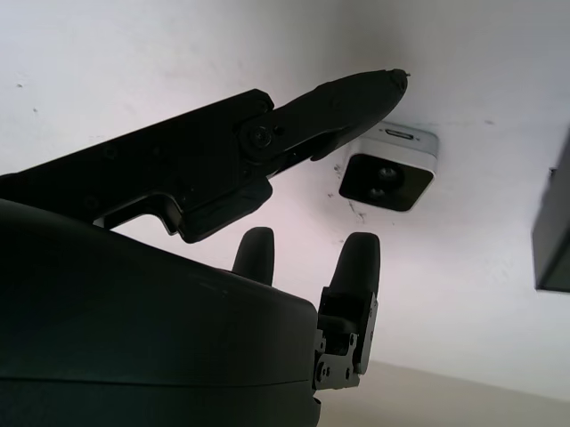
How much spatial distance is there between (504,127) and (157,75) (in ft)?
0.57

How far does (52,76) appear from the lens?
0.21m

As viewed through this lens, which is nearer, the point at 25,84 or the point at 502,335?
the point at 25,84

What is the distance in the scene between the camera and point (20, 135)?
10.97 inches

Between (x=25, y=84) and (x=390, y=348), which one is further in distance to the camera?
(x=390, y=348)

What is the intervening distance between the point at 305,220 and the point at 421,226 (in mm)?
86

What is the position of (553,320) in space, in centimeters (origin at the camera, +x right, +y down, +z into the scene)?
(23.8, 9.7, 31.6)

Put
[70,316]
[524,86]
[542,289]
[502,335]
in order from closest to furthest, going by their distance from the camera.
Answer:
[70,316]
[524,86]
[542,289]
[502,335]

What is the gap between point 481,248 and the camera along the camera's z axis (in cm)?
23.9

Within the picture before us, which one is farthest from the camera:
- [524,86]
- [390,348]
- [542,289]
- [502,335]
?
[390,348]

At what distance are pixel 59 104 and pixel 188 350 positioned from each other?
23.6 centimetres

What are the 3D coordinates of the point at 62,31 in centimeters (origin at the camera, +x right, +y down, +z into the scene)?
(-11.7, -9.3, 17.7)

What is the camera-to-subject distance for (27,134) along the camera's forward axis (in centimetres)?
27.5

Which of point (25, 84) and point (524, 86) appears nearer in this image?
point (524, 86)

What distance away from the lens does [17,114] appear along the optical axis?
25.2cm

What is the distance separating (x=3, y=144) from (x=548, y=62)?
38.5 centimetres

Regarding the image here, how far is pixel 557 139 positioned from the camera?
15.3 cm

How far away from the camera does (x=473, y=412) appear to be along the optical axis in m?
0.72

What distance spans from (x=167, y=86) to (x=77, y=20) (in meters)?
0.05

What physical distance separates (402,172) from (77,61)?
184 mm

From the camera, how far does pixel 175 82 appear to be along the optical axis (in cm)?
18.5

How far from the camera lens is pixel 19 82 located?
22.1cm

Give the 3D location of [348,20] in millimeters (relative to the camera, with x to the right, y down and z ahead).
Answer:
(22, -74, 133)
